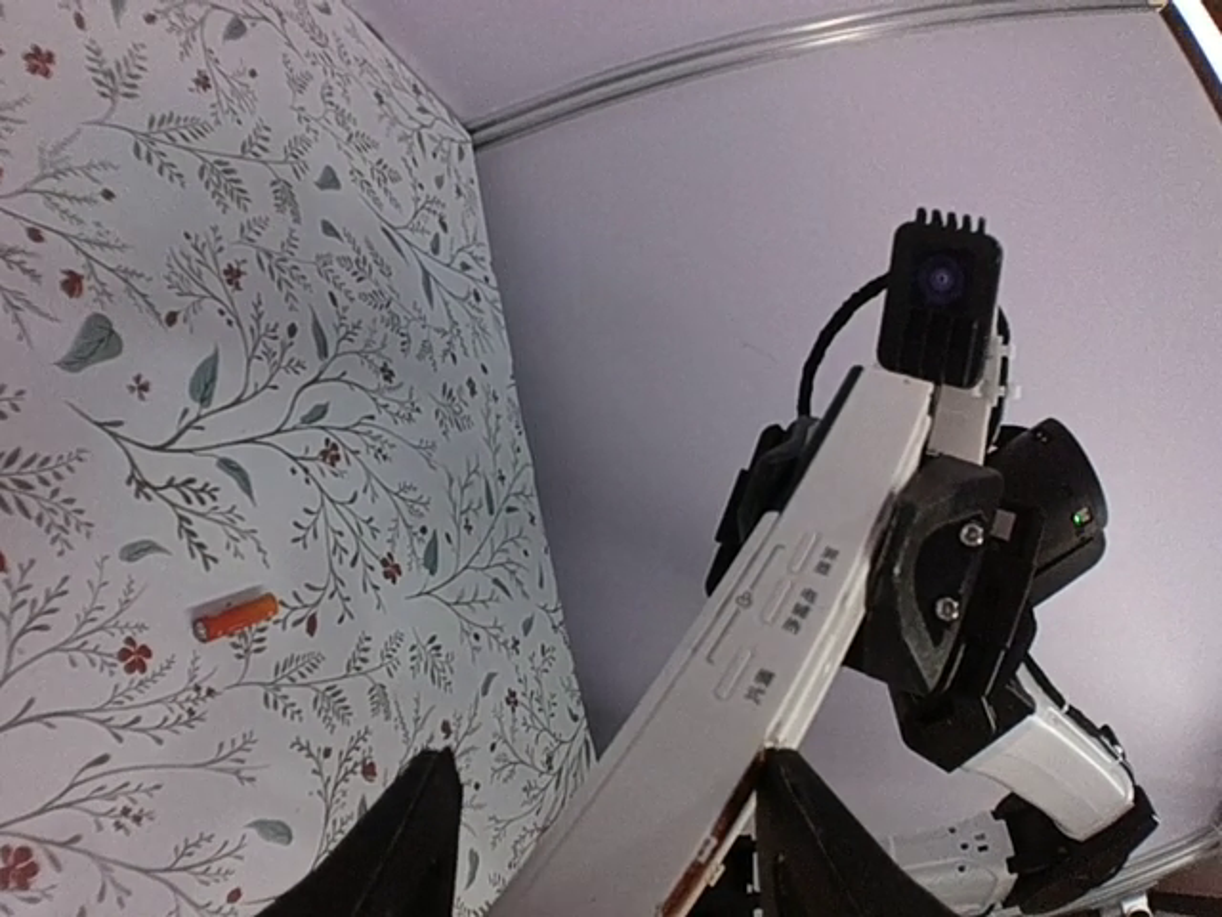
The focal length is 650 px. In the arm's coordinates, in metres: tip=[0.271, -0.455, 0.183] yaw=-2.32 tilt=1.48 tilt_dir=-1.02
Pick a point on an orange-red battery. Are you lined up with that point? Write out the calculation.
Orange-red battery: pixel (218, 625)
Where the gripper would land if it went straight down: (607, 786)
Gap right in the picture ≈ 0.040 m (measured parallel to the ground, though from here the point appears left of the landing spot)
Gap up in the picture ≈ 0.081 m
Picture right, in the arm's axes = (cos(yaw), sin(yaw)) = (cos(-2.32), sin(-2.32)) = (-0.681, -0.732)
Picture up, in the arm's axes = (-sin(yaw), cos(yaw)) = (0.732, -0.681)
Move = gap right * picture right + gap up * picture up = 0.040 * (-0.681, -0.732) + 0.081 * (0.732, -0.681) = (0.032, -0.084) m
Goal = tip + move = (0.271, -0.455) + (0.032, -0.084) = (0.303, -0.539) m
Distance to move = sqrt(0.032^2 + (-0.084)^2) = 0.090 m
Lined up (within 0.02 m)? 0.090 >= 0.02, so no
